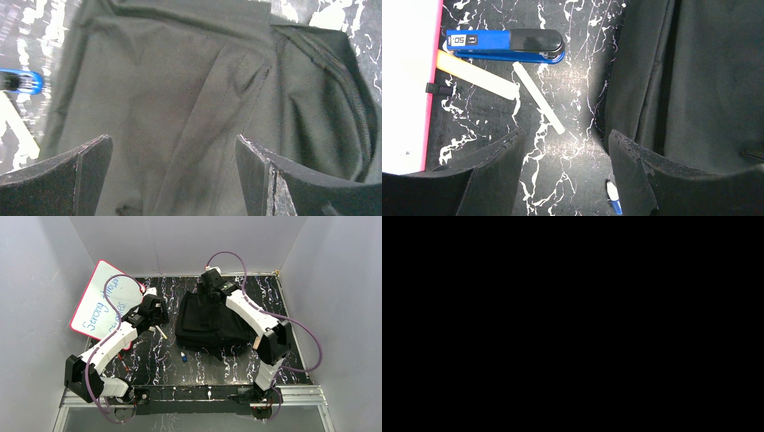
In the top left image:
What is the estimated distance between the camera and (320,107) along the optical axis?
26.2 cm

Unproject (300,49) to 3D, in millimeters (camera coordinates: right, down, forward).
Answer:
(123, -65, 249)

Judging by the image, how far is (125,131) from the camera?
0.817 feet

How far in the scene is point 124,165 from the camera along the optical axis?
0.793ft

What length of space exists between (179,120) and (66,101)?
0.131 meters

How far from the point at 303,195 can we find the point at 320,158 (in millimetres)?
235

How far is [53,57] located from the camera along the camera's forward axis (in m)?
0.338

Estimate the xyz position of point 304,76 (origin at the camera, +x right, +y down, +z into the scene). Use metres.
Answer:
(0.135, -0.037, 0.265)

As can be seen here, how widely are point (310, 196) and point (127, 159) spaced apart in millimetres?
211

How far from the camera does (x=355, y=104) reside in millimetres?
228

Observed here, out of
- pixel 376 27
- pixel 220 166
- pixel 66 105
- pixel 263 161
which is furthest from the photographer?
pixel 376 27

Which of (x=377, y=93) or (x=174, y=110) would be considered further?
(x=377, y=93)

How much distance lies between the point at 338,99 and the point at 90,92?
0.276 metres

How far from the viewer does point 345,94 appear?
0.234 m

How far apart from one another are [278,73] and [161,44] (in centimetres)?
13.4

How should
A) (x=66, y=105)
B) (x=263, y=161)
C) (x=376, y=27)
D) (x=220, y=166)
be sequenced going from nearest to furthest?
(x=263, y=161)
(x=220, y=166)
(x=66, y=105)
(x=376, y=27)

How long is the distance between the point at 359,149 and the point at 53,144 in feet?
1.079

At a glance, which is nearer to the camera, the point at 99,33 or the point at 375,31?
the point at 99,33

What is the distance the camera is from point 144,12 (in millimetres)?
252

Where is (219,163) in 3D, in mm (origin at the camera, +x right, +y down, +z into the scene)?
(28, 55, 217)

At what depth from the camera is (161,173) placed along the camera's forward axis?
0.239 metres

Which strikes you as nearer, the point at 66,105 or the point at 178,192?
the point at 178,192

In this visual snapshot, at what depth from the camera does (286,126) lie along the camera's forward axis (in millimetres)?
292
